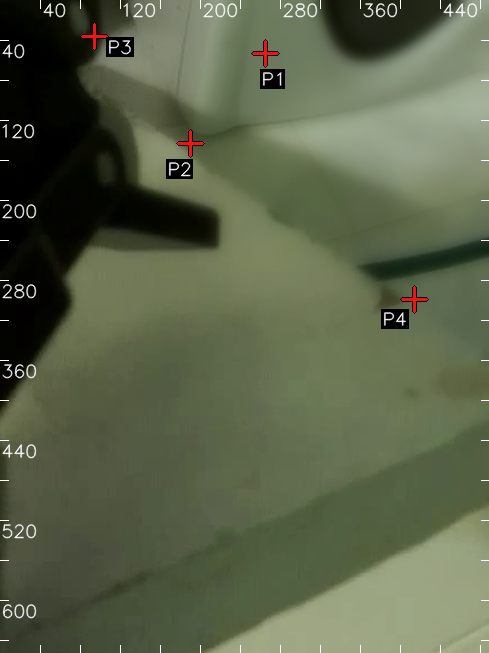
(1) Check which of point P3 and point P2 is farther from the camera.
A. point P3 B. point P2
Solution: B. point P2
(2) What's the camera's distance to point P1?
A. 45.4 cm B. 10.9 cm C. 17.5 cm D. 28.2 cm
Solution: A. 45.4 cm
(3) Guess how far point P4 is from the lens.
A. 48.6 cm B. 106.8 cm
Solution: A. 48.6 cm
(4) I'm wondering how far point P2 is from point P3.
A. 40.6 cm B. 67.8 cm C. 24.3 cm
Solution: A. 40.6 cm
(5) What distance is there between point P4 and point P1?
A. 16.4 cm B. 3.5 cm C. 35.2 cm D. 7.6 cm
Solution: A. 16.4 cm
